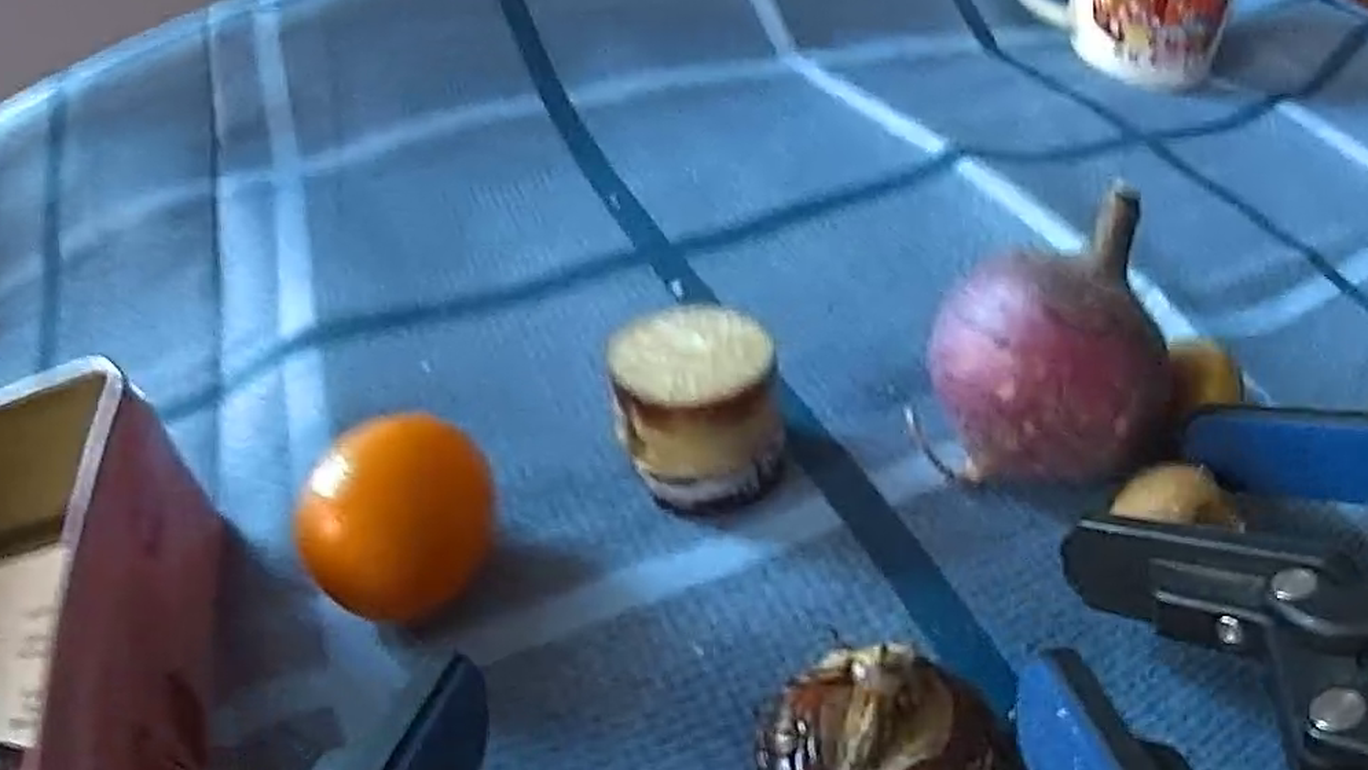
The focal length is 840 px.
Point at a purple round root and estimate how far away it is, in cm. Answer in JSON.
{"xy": [1051, 365], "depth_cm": 14.5}
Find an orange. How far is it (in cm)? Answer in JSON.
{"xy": [393, 514], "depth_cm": 13.4}
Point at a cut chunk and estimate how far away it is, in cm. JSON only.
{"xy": [694, 409], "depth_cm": 15.2}
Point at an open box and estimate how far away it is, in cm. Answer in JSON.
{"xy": [128, 598], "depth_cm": 11.3}
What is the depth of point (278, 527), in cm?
16.1
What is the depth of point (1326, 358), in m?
0.20
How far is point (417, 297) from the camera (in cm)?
21.5
